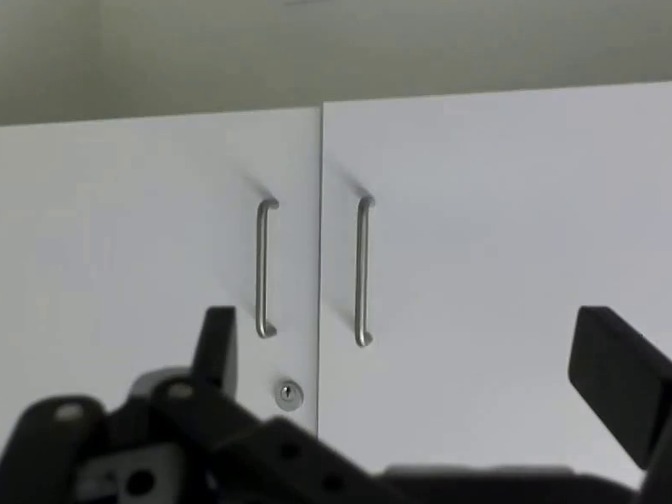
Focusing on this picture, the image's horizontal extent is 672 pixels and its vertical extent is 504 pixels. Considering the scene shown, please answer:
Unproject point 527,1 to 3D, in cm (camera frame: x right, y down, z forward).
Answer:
(22.9, -30.3, 78.1)

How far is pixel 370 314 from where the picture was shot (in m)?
0.475

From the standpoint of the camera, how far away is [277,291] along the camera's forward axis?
499mm

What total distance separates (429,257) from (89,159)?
316 mm

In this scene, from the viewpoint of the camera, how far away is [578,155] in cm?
43.7

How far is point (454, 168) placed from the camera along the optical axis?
45.8 cm

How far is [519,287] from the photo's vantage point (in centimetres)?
44.7

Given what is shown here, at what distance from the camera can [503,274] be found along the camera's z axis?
0.450 meters

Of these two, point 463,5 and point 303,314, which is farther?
point 463,5

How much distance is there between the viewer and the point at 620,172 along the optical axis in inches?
16.94

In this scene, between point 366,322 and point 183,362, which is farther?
point 183,362

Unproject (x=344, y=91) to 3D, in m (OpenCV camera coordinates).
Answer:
(0.010, -0.218, 0.852)

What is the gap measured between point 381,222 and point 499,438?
0.576 feet

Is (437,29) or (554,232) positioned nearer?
(554,232)

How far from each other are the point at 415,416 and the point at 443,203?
0.158 metres

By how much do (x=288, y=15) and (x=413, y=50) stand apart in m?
0.186

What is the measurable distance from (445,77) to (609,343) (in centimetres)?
71.2

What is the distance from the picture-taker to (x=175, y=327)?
0.527 metres

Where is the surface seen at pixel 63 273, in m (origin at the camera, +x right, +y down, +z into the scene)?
(-0.254, 0.020, 0.562)

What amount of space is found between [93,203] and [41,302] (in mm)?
113

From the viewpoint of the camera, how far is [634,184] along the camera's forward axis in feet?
1.405

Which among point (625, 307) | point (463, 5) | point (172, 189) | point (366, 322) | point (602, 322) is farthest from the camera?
point (463, 5)

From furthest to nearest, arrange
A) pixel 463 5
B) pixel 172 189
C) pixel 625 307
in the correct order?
1. pixel 463 5
2. pixel 172 189
3. pixel 625 307
